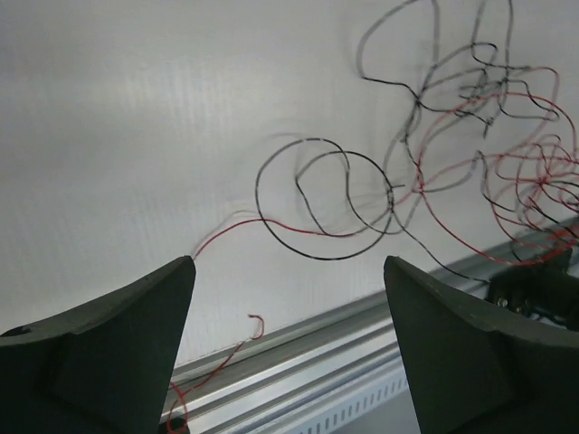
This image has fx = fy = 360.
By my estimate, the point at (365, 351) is 383 millimetres from the camera.
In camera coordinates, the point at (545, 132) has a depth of 392 millimetres.
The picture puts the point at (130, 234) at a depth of 225 millimetres.
